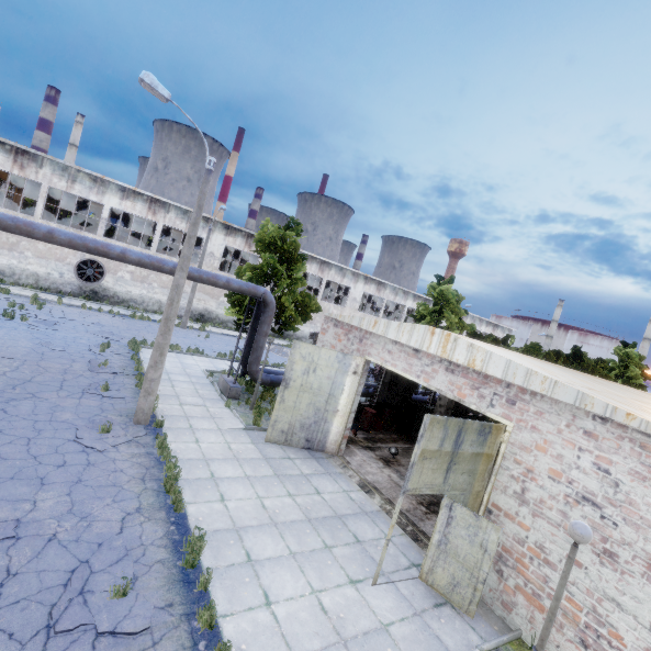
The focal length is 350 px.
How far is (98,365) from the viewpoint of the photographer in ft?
49.4

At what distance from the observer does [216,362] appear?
71.3 feet

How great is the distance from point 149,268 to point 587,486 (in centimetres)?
1468

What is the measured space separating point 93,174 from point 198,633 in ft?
103

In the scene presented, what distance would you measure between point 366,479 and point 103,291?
27573 millimetres

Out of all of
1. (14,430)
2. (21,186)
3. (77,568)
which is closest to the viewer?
(77,568)

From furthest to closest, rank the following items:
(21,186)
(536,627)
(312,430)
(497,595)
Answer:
1. (21,186)
2. (312,430)
3. (497,595)
4. (536,627)

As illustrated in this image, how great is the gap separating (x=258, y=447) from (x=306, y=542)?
452cm

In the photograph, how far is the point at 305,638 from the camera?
20.2 ft

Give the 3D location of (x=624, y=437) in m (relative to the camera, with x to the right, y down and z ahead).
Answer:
(5.71, 2.14, 6.89)

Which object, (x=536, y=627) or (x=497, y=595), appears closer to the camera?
(x=536, y=627)

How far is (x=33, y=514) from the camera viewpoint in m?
6.88

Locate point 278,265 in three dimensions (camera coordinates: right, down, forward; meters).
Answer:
(-2.38, -3.04, 17.54)

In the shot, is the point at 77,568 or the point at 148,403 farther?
the point at 148,403

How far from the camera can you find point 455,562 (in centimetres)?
780

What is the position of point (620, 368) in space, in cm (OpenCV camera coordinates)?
(4007, 578, 4862)

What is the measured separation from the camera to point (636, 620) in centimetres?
632

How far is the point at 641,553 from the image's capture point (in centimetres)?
642

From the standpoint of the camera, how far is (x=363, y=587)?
7.65m

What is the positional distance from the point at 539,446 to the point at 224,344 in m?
23.7

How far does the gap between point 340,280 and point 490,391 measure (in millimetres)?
33316

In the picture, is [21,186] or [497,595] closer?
[497,595]

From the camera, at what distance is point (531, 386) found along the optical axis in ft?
26.7
